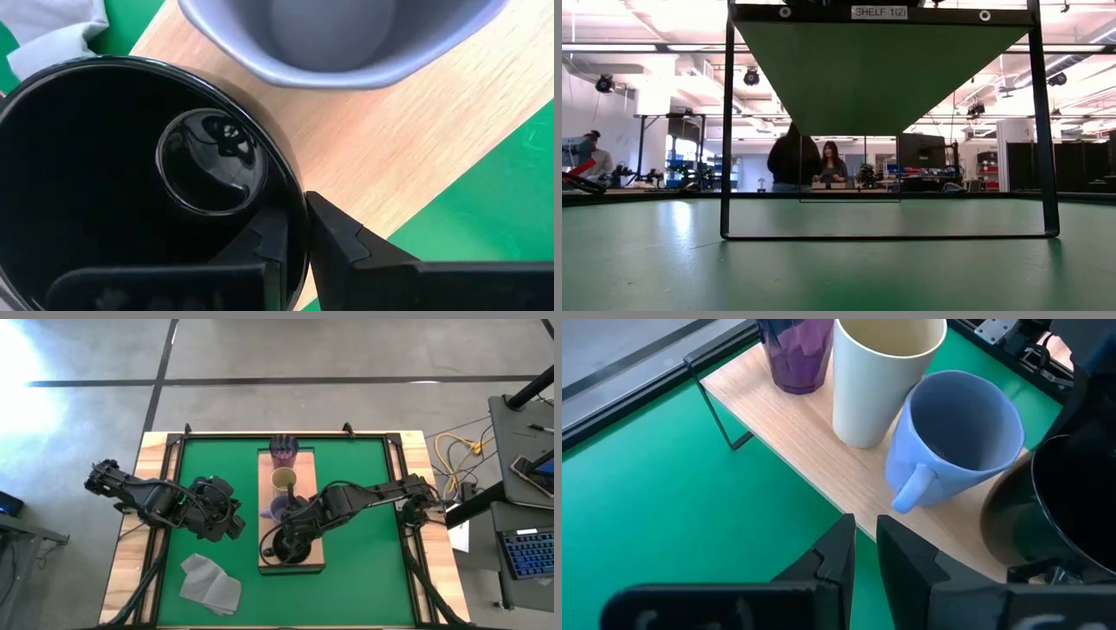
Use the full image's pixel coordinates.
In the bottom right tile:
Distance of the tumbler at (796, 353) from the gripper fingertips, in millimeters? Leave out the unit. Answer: 213
